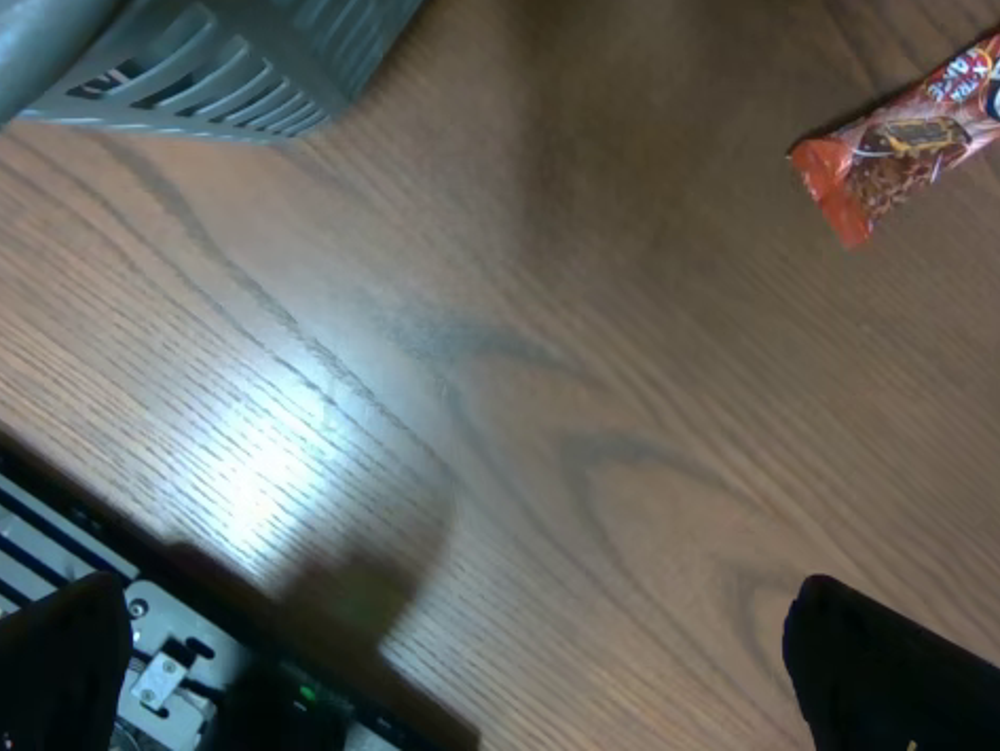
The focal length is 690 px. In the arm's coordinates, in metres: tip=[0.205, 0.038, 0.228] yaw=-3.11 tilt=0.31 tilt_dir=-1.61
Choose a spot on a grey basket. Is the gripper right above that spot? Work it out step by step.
Grey basket: pixel (227, 64)
Where the gripper would land: (443, 369)
Offset right in the picture ~ -0.047 m
Offset up in the picture ~ 0.090 m
Picture right, in the arm's axes = (cos(yaw), sin(yaw)) = (cos(-3.11), sin(-3.11)) = (-1.000, -0.032)
Picture up, in the arm's axes = (-sin(yaw), cos(yaw)) = (0.032, -1.000)
Move = offset right * picture right + offset up * picture up = -0.047 * (-1.000, -0.032) + 0.090 * (0.032, -1.000) = (0.050, -0.088) m
Goal = tip + move = (0.205, 0.038) + (0.050, -0.088) = (0.255, -0.050) m
Length of the move = sqrt(0.050**2 + (-0.088)**2) = 0.101 m
Lined up (within 0.02 m)? 0.101 >= 0.02, so no
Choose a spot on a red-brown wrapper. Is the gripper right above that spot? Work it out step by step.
Red-brown wrapper: pixel (884, 157)
Where the gripper would land: (443, 369)
Offset right in the picture ~ 0.196 m
Offset up in the picture ~ 0.099 m
Picture right, in the arm's axes = (cos(yaw), sin(yaw)) = (cos(-3.11), sin(-3.11)) = (-1.000, -0.032)
Picture up, in the arm's axes = (-sin(yaw), cos(yaw)) = (0.032, -1.000)
Move = offset right * picture right + offset up * picture up = 0.196 * (-1.000, -0.032) + 0.099 * (0.032, -1.000) = (-0.193, -0.105) m
Goal = tip + move = (0.205, 0.038) + (-0.193, -0.105) = (0.012, -0.067) m
Length of the move = sqrt((-0.193)**2 + (-0.105)**2) = 0.220 m
Lined up (within 0.02 m)? 0.220 >= 0.02, so no
